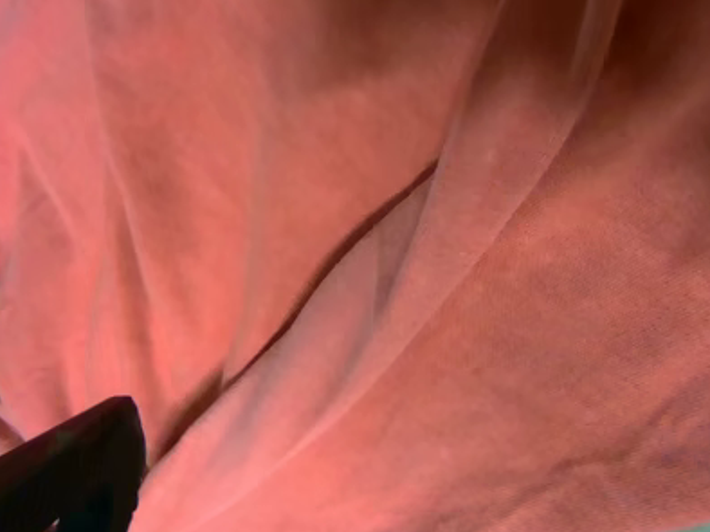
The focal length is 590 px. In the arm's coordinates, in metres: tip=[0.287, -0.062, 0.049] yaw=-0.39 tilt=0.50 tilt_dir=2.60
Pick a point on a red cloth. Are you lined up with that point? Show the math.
Red cloth: pixel (172, 87)
Where the gripper would land: (542, 295)
Offset right in the picture ≈ -0.120 m
Offset up in the picture ≈ 0.044 m
Picture right, in the arm's axes = (cos(yaw), sin(yaw)) = (cos(-0.39), sin(-0.39)) = (0.925, -0.380)
Picture up, in the arm's axes = (-sin(yaw), cos(yaw)) = (0.380, 0.925)
Move = offset right · picture right + offset up · picture up = -0.120 · (0.925, -0.380) + 0.044 · (0.380, 0.925) = (-0.094, 0.086) m
New position = tip + move = (0.287, -0.062) + (-0.094, 0.086) = (0.193, 0.024) m
Distance to move = √((-0.094)² + 0.086²) = 0.127 m
Lined up (within 0.02 m)? 0.127 ≥ 0.02, so no
